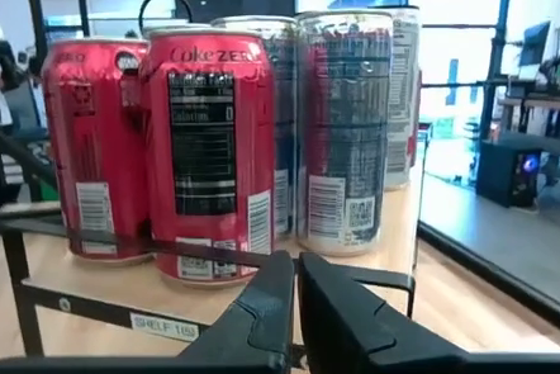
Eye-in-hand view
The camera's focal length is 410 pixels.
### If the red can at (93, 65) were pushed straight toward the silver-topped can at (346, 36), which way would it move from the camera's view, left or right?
Right.

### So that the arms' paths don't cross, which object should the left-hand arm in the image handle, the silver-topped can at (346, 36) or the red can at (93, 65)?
The red can.

